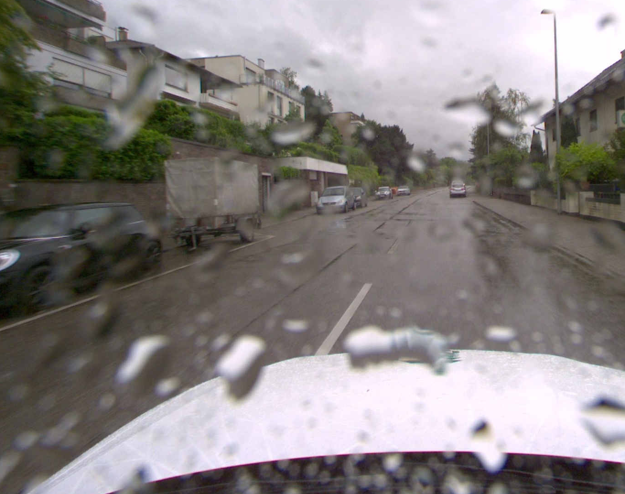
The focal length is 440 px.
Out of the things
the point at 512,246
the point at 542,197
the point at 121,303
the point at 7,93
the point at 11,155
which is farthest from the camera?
the point at 542,197

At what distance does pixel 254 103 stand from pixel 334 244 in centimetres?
4678

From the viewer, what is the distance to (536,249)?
928 cm

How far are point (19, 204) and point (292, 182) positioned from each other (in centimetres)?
1817

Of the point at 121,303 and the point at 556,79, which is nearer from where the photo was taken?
the point at 121,303

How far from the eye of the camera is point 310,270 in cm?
829

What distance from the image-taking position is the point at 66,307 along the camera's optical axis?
7156 millimetres

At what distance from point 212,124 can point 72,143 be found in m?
23.3

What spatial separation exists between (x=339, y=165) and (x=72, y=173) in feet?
104

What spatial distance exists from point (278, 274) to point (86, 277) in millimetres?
2818

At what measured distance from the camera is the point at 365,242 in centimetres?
1179

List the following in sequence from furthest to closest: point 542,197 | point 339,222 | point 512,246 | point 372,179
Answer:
point 372,179 > point 339,222 > point 542,197 > point 512,246

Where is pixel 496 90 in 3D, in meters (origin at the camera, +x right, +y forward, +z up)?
(24.84, 54.57, 20.69)

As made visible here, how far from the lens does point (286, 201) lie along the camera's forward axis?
28852mm

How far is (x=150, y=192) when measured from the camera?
639 inches

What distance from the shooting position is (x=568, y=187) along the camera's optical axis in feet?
52.8

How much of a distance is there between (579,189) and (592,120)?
11338 millimetres

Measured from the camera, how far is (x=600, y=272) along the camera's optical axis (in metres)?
6.65

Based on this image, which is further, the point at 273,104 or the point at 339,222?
the point at 273,104

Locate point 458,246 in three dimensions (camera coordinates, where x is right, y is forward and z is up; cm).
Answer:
(352, 1029, -3)

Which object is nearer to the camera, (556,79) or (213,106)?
(556,79)

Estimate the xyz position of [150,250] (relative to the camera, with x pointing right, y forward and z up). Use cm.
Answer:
(-297, 969, 0)

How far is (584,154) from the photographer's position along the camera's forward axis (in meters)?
15.4
